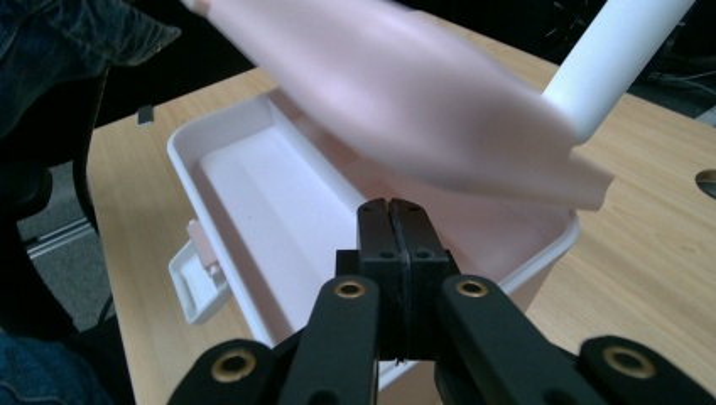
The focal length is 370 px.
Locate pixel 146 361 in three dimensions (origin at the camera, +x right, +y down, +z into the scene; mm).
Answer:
(-160, 122, 277)

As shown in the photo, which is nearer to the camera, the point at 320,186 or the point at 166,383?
the point at 320,186

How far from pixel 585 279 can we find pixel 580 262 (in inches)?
0.62

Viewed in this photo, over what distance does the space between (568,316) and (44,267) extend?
1.51 m

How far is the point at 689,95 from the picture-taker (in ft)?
4.91

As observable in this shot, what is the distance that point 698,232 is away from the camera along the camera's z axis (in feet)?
1.02

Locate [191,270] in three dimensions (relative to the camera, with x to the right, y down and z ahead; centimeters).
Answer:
(-9.4, 3.9, 20.8)

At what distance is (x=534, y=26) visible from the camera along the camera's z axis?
5.080ft

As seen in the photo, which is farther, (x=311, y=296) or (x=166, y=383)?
(x=166, y=383)

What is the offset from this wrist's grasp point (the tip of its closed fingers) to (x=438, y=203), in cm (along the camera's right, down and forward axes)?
(4.0, -0.6, 10.9)

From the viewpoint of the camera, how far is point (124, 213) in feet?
1.27

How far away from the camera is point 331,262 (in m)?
0.20

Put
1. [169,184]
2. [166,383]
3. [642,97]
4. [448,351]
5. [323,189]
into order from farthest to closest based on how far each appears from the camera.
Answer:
[642,97]
[169,184]
[166,383]
[323,189]
[448,351]

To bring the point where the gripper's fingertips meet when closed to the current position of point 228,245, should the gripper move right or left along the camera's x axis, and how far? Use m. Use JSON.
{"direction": "left", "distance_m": 0.078}

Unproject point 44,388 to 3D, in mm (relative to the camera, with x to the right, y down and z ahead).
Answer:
(-219, 131, 255)

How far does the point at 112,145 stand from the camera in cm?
47.5

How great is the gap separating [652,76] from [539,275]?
1.99 m

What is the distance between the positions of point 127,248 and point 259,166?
0.20m

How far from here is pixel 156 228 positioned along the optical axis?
0.37 meters

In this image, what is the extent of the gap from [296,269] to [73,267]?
52.93 inches

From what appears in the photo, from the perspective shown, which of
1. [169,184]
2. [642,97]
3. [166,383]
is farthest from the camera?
[642,97]

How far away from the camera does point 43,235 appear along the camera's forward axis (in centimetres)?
129.0

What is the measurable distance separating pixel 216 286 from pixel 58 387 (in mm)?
192

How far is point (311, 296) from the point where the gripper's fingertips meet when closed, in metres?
0.09

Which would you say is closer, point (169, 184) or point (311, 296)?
point (311, 296)

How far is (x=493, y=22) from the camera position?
1674 millimetres

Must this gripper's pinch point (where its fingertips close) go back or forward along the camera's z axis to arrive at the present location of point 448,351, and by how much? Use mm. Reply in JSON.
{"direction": "back", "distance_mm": 39}
